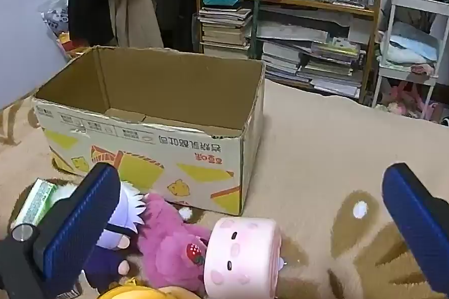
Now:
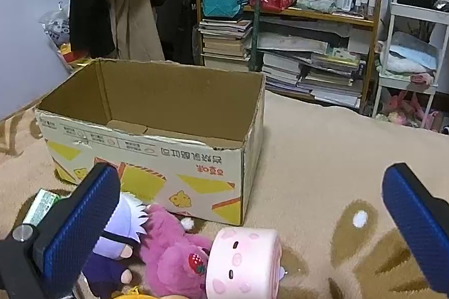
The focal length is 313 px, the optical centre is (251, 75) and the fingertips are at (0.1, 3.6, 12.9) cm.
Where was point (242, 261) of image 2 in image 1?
[240, 252]
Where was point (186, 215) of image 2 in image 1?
[184, 205]
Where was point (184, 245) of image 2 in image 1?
[182, 235]
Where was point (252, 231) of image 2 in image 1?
[251, 221]
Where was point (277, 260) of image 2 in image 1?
[276, 251]
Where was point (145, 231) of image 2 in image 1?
[142, 221]
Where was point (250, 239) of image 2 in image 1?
[249, 229]
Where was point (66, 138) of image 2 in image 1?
[63, 126]
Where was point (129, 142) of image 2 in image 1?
[126, 130]
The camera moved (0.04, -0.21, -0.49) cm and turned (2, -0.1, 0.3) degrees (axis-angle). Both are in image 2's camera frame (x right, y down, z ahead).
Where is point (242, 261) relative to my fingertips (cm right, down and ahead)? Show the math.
Same point in image 1: (240, 252)
Lens distortion: too large to triangulate
Depth ≈ 21.1 cm
Right of the camera ≈ -0.7 cm
Down from the camera ≈ 14.4 cm
From the fingertips = (right, down, depth) - fingertips = (-0.7, 14.4, 21.1) - (0.1, 3.6, 12.9) = (-0.8, 10.8, 8.2) cm
Between the fingers? no
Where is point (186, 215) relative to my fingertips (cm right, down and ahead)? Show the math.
Same point in image 1: (184, 205)
Lens distortion: too large to triangulate
Depth ≈ 31.3 cm
Right of the camera ≈ -7.1 cm
Down from the camera ≈ 15.4 cm
From the fingertips = (right, down, depth) - fingertips = (-7.1, 15.4, 31.3) - (0.1, 3.6, 12.9) = (-7.2, 11.8, 18.4) cm
Between the fingers? no
